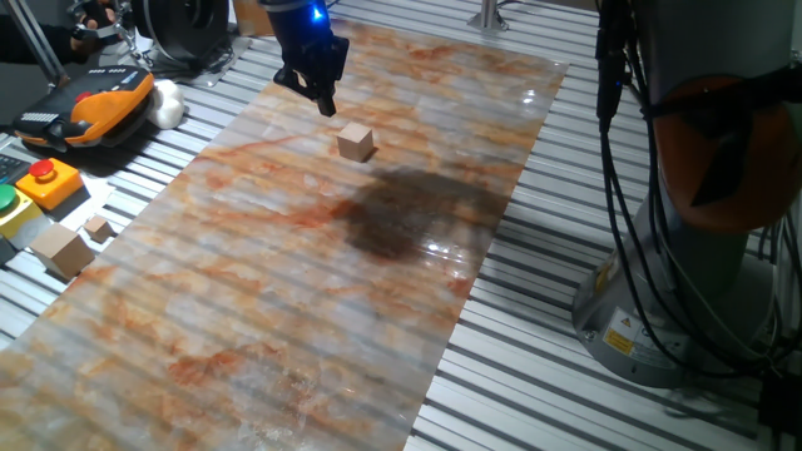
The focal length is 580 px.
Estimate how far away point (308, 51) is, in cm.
75.8
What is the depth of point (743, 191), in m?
0.483
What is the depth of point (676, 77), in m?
0.485
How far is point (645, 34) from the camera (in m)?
0.501
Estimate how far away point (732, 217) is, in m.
0.498
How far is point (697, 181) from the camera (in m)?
0.500
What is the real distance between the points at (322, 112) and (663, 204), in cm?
47.5
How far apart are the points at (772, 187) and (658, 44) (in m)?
0.151
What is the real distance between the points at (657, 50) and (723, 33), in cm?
5.3
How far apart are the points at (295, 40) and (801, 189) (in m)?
0.565
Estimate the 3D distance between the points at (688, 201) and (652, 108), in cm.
8.9
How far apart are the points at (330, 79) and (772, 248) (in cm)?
56.5
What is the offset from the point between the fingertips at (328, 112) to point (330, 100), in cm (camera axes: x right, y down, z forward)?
0.4, -1.3, -1.5
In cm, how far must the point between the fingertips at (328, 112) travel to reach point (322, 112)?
2.1
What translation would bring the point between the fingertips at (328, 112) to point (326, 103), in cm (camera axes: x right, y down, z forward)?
0.0, -0.7, -2.6
